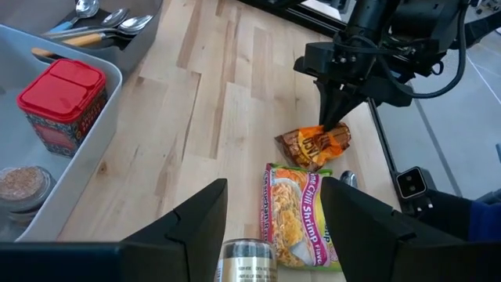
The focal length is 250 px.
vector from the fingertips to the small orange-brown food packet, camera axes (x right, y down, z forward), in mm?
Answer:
(80, -15, 286)
